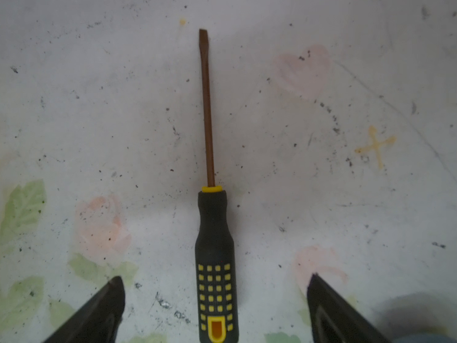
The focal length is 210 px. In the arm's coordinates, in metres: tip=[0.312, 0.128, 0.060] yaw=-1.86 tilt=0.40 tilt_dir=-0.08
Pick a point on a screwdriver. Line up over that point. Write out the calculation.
Screwdriver: at (213, 246)
Going straight down, the gripper lands at: (221, 253)
Gap right in the image ~ -0.005 m
Gap up in the image ~ 0.004 m
Image right, in the arm's axes = (cos(yaw), sin(yaw)) = (cos(-1.86), sin(-1.86)) = (-0.285, -0.958)
Image up, in the arm's axes = (-sin(yaw), cos(yaw)) = (0.958, -0.285)
Move = gap right * image right + gap up * image up = -0.005 * (-0.285, -0.958) + 0.004 * (0.958, -0.285) = (0.005, 0.004) m
New position = tip + move = (0.312, 0.128) + (0.005, 0.004) = (0.317, 0.132) m
Distance to move = sqrt(0.005**2 + 0.004**2) = 0.006 m
Lined up before moving (within 0.02 m)? 0.006 < 0.02, so yes
